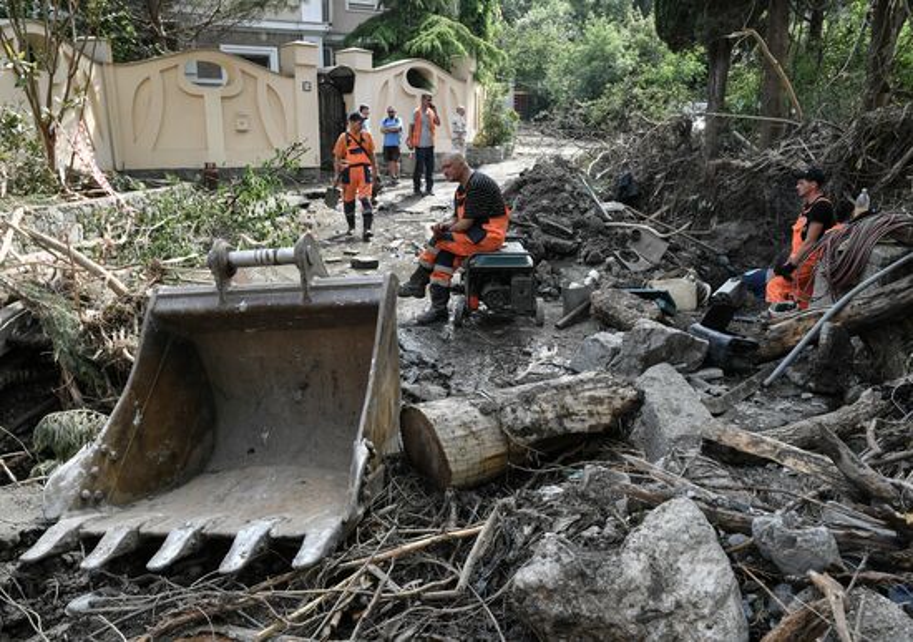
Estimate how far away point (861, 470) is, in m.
2.79
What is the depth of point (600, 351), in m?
5.62
